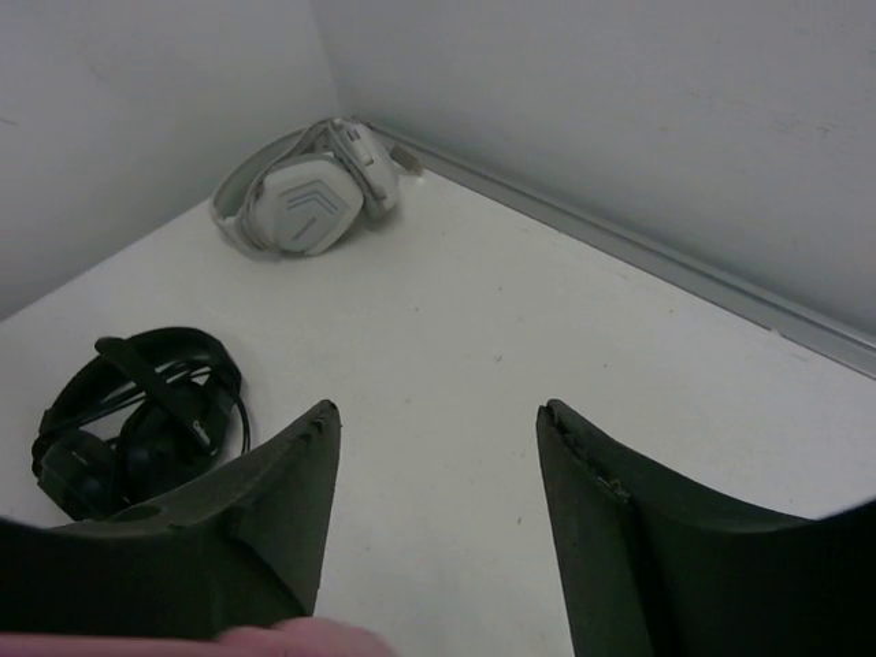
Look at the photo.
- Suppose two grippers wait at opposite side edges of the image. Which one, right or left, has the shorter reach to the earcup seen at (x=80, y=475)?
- left
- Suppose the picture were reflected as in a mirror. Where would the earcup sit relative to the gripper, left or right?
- right
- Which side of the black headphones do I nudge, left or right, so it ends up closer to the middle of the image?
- left
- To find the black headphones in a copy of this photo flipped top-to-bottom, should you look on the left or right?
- left
